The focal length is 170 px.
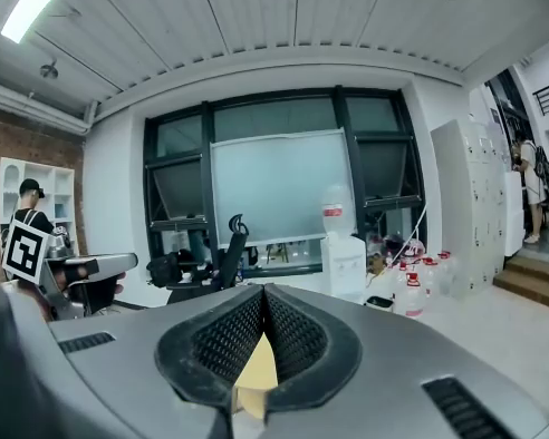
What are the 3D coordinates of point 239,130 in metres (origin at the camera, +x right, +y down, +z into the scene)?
(-0.431, -1.087, 1.881)

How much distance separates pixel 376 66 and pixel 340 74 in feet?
1.51

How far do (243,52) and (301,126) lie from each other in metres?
1.07

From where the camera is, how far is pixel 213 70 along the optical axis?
4.424 ft

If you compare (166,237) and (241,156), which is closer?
(241,156)

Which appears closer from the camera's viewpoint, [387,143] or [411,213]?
[387,143]

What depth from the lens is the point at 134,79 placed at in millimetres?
1248

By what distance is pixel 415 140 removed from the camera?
64.03 inches

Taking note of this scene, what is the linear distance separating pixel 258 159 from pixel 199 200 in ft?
2.95

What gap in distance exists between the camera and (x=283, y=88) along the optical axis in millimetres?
1657

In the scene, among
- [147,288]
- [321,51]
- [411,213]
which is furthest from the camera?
[411,213]

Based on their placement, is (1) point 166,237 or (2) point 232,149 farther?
(1) point 166,237

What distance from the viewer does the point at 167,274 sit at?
1.70m

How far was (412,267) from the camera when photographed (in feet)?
4.41

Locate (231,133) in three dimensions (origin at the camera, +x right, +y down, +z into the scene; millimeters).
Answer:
(-530, -1065, 1887)

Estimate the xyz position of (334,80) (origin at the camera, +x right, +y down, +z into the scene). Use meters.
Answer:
(0.718, -1.596, 1.541)

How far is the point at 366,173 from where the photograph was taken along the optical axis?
1.88 meters

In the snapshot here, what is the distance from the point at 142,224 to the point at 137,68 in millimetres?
1868

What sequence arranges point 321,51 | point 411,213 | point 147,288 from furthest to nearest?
point 411,213, point 147,288, point 321,51

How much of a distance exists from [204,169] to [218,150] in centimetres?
29.2

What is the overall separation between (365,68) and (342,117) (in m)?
0.65

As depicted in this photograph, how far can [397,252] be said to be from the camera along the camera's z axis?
176.5cm

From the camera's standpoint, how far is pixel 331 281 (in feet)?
4.20
